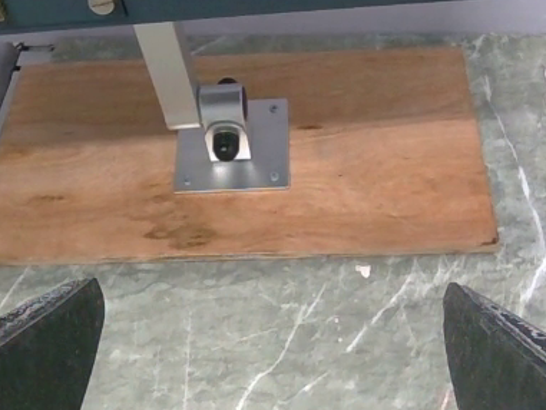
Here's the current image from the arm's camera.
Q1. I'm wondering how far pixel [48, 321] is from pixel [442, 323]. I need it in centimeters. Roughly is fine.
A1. Around 40 cm.

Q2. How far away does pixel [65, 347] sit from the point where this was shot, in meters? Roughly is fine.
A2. Around 0.13 m.

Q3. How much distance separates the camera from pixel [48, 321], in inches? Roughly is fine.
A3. Around 5 in.

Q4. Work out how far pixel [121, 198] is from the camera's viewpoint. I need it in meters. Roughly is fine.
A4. Around 0.54 m.

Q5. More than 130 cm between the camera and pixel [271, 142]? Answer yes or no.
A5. No.

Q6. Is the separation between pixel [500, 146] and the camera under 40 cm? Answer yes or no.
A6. No.

